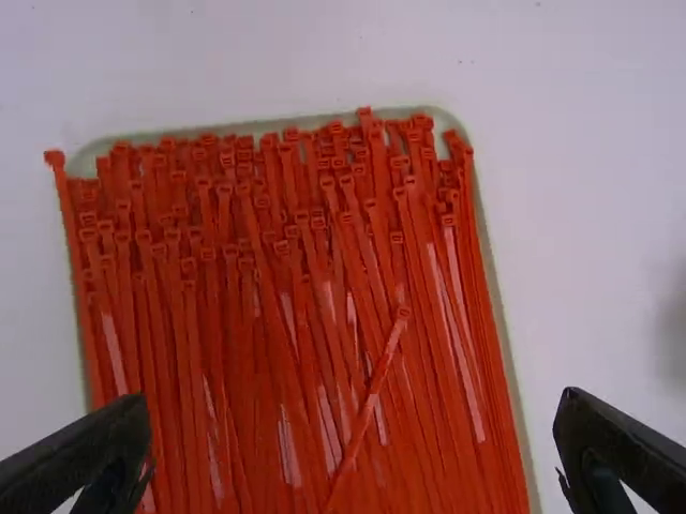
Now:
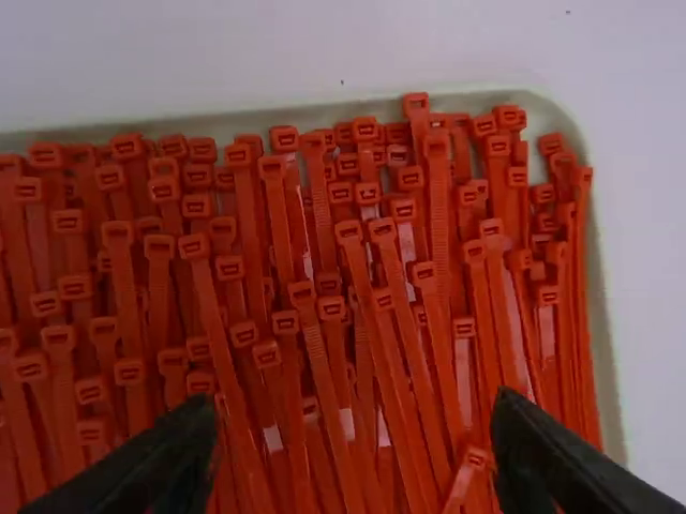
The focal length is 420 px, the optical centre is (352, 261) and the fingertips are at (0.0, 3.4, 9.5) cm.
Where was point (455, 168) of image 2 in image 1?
[390, 150]
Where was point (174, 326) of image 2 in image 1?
[232, 232]
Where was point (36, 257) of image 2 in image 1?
[161, 194]
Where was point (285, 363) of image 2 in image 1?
[292, 253]
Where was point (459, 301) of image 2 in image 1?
[392, 221]
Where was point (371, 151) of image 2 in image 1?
[340, 140]
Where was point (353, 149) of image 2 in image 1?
[330, 140]
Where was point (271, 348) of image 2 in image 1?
[284, 243]
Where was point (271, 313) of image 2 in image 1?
[284, 226]
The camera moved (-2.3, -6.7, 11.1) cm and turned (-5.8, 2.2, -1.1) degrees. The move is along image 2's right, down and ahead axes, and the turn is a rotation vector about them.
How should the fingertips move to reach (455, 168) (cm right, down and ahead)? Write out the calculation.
Same point in image 1: (390, 150)
Lens distortion: small
With the camera's turn undone = (390, 150) rotated by (5.8, -2.2, 1.1) degrees = (377, 104)
Parallax in x = 377 - 455 = -78 px
Pixels from centre = 377 - 352 = 25 px
Depth = (focal length * move right - pixels from centre * move ahead) / parallax = (420 * (-2.3) - 25 * 11.1) / (-78) = (-966 - 277.5) / (-78) = -1243.5 / (-78) = 15.9 cm
Right of the camera = (x - centre x) * depth / focal length = (455 - 352) * 15.9 / 420 = 3.9 cm
Down from the camera = (y - centre y) * depth / focal length = (168 - 261) * 15.9 / 420 = -3.5 cm
From the fingertips = (right, down, depth) - fingertips = (3.9, -3.5, 15.9) - (0.0, 3.4, 9.5) = (3.9, -6.9, 6.4) cm
Would the fingertips close on that exact spot? no
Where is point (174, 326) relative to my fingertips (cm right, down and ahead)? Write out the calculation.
Same point in image 1: (232, 232)
Lens distortion: small
With the camera's turn undone = (232, 232) rotated by (5.8, -2.2, 1.1) degrees = (214, 186)
Parallax in y = 186 - 326 = -140 px
Pixels from centre = 186 - 261 = -75 px
Depth = (focal length * move down - pixels from centre * move ahead) / parallax = (420 * (-6.7) - (-75) * 11.1) / (-140) = (-2814 - (-832.5)) / (-140) = -1981.5 / (-140) = 14.2 cm
Right of the camera = (x - centre x) * depth / focal length = (174 - 352) * 14.2 / 420 = -6.0 cm
Down from the camera = (y - centre y) * depth / focal length = (326 - 261) * 14.2 / 420 = 2.2 cm
From the fingertips = (right, down, depth) - fingertips = (-6.0, 2.2, 14.2) - (0.0, 3.4, 9.5) = (-6.0, -1.2, 4.7) cm
Would the fingertips close on that exact spot? no
